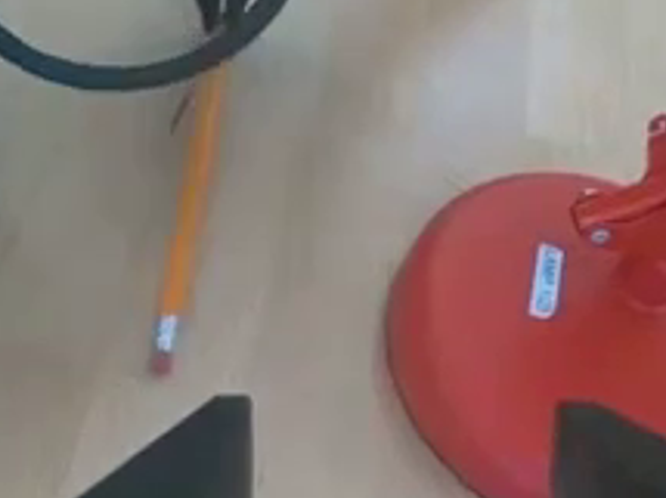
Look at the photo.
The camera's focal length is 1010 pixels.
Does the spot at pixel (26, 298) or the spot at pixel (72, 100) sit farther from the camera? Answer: I think the spot at pixel (72, 100).
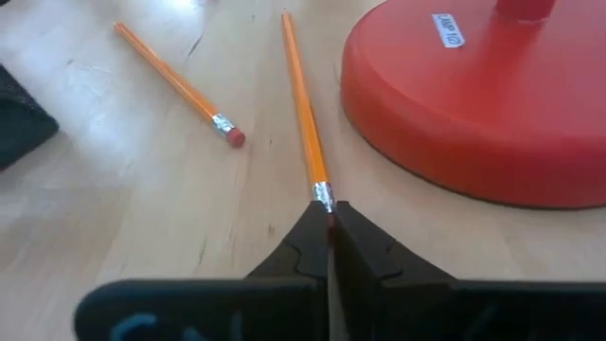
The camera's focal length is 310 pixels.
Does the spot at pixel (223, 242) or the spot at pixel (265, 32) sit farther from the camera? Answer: I think the spot at pixel (265, 32).
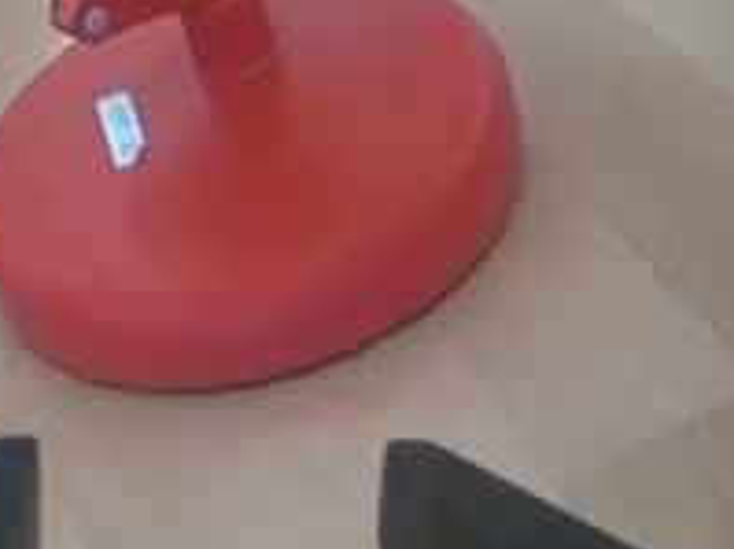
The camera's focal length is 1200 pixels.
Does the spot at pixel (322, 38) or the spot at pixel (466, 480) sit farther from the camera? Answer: I think the spot at pixel (322, 38).
